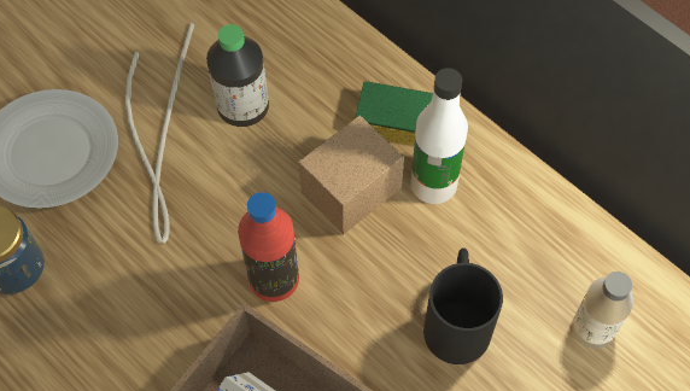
The extra depth of the spot at (654, 244) over the bottle at pixel (268, 249) is 0.19 m.
From the viewpoint of this photo, the box at pixel (351, 174) is 1.24 m away.
Between the box at pixel (351, 174) and the spot at (654, 244), the distance is 0.41 m.
As far as I can tell, the spot at (333, 31) is 1.44 m from the camera.
